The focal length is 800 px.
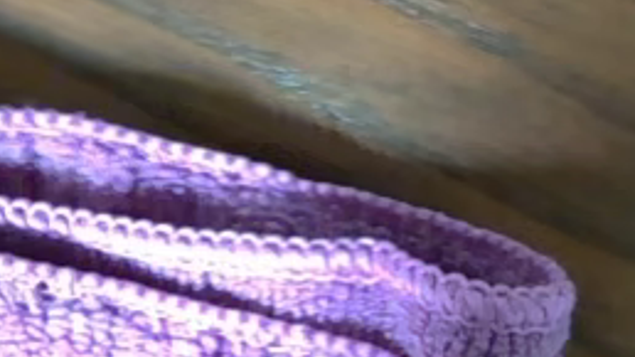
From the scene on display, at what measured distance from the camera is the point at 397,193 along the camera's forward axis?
116 mm

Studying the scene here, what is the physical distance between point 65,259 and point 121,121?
0.02 meters

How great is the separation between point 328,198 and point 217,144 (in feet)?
0.06

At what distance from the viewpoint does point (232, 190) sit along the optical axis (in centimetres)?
11.5

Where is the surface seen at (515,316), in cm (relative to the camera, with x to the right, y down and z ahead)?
(2.4, 1.7, 9.3)

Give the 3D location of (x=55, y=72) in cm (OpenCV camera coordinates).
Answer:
(-3.8, -1.6, 12.6)

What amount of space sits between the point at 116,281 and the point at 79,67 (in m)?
0.03

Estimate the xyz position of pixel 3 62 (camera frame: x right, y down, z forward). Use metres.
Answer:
(-0.045, -0.017, 0.128)

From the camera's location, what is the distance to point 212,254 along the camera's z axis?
109 millimetres

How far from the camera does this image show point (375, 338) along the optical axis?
0.10 metres

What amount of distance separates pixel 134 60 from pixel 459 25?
0.157 feet

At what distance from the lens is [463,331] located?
0.313ft

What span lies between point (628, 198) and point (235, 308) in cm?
5.7

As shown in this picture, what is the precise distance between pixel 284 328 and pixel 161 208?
0.083ft

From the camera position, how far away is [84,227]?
113mm

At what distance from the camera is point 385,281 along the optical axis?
0.10m

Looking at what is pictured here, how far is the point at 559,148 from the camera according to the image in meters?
0.11

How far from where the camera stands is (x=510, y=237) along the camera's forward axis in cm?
11.3
